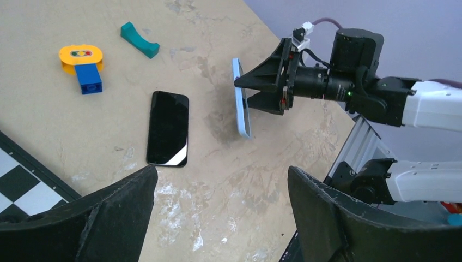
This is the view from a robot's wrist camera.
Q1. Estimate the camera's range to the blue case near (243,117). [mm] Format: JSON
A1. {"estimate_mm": 419}

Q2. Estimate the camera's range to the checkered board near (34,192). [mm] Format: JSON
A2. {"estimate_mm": 303}

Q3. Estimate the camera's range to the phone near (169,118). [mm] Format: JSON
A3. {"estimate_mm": 440}

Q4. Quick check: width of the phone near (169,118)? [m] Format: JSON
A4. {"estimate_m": 0.068}

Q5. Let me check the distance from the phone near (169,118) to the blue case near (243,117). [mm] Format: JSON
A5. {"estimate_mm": 140}

